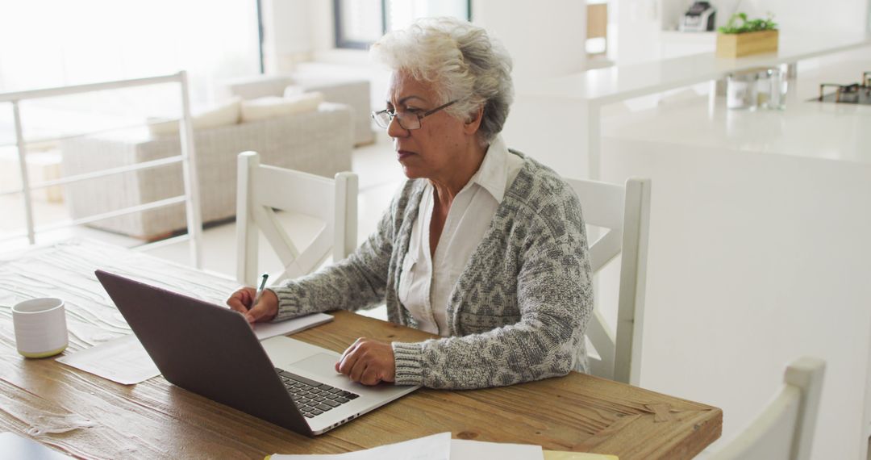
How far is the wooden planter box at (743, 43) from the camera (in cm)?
362.5
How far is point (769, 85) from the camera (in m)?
3.338
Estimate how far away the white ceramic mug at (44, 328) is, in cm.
149.9
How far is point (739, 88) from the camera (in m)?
3.328
